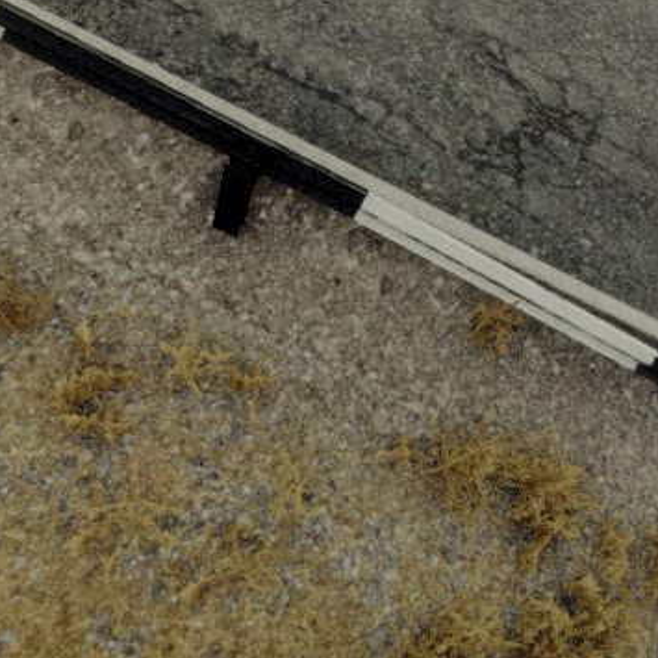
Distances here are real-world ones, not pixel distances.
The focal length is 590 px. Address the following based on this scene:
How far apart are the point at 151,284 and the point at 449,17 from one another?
3.90 metres

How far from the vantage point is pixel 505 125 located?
5335 millimetres

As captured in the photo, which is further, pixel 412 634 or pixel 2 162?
pixel 2 162

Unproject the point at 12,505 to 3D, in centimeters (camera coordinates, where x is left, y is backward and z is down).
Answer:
(172, -357, 97)

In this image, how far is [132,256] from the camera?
4.26m

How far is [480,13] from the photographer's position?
228 inches

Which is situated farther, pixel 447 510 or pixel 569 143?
pixel 569 143

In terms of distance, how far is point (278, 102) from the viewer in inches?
191

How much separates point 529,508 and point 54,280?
3.44m

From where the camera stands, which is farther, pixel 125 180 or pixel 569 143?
pixel 569 143

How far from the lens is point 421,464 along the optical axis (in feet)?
13.7

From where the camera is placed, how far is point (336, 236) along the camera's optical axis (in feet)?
15.3

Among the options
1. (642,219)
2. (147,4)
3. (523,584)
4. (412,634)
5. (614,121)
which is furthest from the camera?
(614,121)

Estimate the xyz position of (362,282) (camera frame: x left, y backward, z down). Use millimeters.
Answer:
(-281, -4592, -361)

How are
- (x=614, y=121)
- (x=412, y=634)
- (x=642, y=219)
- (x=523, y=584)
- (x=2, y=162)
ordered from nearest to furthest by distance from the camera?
(x=412, y=634) → (x=523, y=584) → (x=2, y=162) → (x=642, y=219) → (x=614, y=121)

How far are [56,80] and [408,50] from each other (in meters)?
2.90

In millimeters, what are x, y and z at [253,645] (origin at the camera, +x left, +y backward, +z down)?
(414, -3563, 1832)

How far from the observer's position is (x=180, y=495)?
3764 mm

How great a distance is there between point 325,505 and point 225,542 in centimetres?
65

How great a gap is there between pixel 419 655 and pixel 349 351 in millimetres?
2002

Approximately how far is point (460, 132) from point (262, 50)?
1812mm

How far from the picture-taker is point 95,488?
3684 millimetres

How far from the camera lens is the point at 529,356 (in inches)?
186
